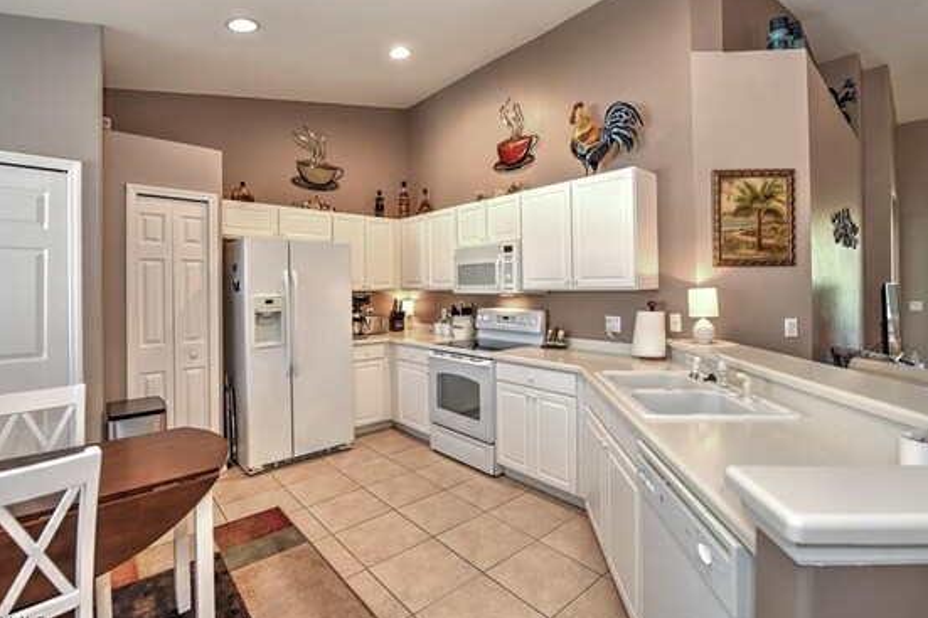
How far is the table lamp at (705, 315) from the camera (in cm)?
269.5
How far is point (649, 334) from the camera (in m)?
2.871
